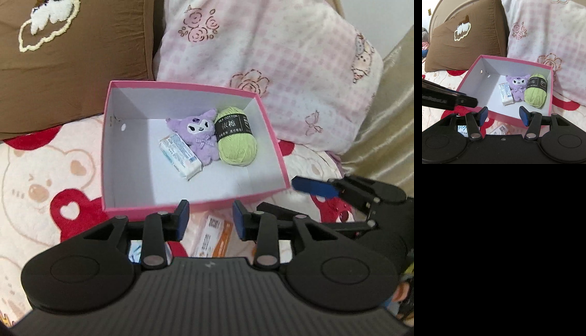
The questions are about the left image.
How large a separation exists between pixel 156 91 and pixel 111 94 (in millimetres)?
79

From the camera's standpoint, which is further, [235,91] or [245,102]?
[245,102]

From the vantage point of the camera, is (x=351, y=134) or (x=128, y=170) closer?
(x=128, y=170)

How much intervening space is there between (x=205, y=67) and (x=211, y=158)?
7.18 inches

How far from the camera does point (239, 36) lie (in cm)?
30.4

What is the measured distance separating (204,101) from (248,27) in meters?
0.17

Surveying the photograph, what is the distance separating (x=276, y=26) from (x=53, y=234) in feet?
1.82

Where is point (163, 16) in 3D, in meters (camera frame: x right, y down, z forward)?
(-0.090, -0.284, 0.298)

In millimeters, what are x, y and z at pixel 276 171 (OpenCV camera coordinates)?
(122, 22, 335)

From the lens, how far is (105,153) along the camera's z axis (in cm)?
24.2

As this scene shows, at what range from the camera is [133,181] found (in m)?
0.32

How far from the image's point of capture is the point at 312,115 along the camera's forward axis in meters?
0.44

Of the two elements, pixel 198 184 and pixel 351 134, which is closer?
pixel 198 184

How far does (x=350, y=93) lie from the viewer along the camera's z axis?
0.40 meters

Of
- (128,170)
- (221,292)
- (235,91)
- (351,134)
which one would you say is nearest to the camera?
(221,292)

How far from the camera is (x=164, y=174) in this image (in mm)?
351

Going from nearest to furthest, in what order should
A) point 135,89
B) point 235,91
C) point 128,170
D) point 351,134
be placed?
point 135,89, point 128,170, point 235,91, point 351,134

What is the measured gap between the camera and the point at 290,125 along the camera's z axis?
45.6 centimetres

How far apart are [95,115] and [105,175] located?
187 millimetres

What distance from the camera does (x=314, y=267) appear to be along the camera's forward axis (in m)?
0.05

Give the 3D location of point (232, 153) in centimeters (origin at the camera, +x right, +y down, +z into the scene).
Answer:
(4.4, -1.2, 36.1)

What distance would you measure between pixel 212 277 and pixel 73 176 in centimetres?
33.9

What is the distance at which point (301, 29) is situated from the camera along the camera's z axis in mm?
293
